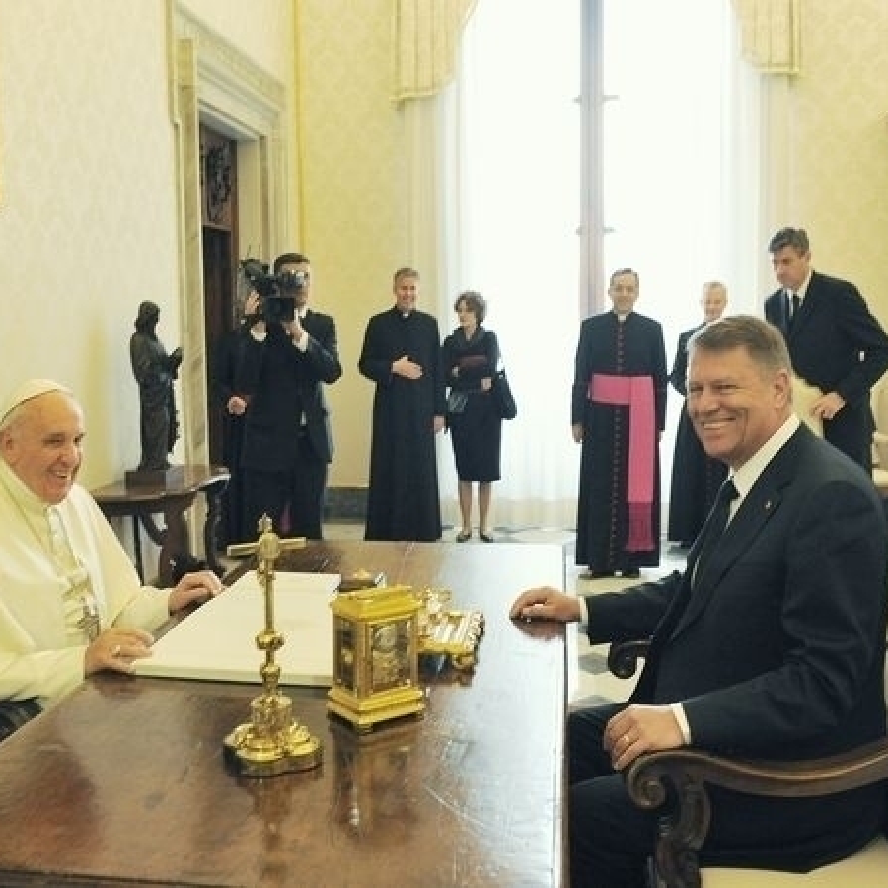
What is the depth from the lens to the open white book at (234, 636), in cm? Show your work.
Edges: (133, 664), (332, 676)
Actual span across the view ≈ 33.2 cm
Span in pixels = √((332 - 133)² + (676 - 664)²) = 199 px
Focal length ≈ 1180 px
Distance = focal length × actual span / span in pixels = 1180 × 33.2 / 199 = 196.9 cm
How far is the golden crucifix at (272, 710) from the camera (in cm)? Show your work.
Edges: (266, 514), (300, 772)
Actual span across the view ≈ 32.8 cm
Span in pixels = √((300 - 266)² + (772 - 514)²) = 260 px
Distance = focal length × actual span / span in pixels = 1180 × 32.8 / 260 = 148.9 cm
